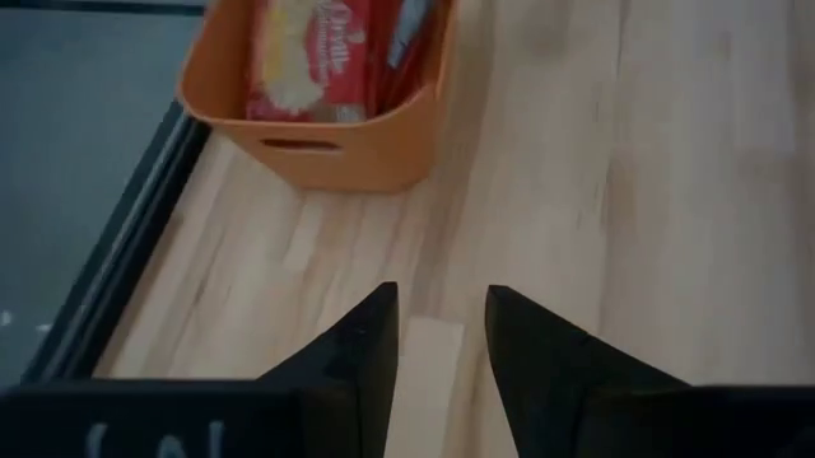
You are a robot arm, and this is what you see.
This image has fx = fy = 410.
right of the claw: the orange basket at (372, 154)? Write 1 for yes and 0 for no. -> 0
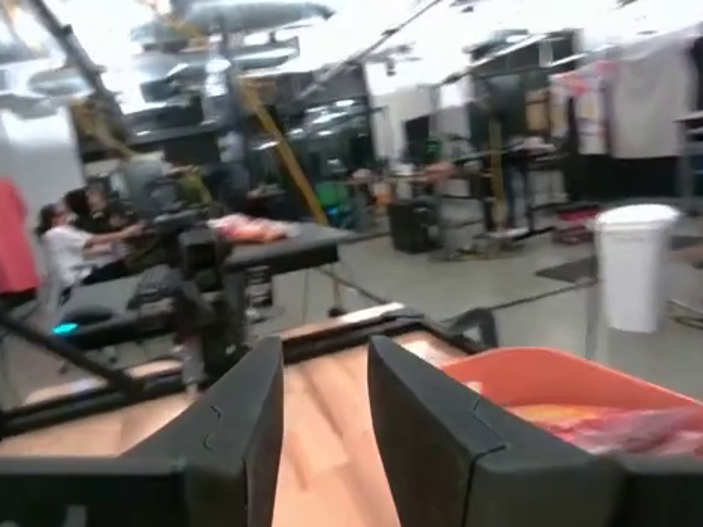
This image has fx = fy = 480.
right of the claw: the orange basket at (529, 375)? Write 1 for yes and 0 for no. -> 1
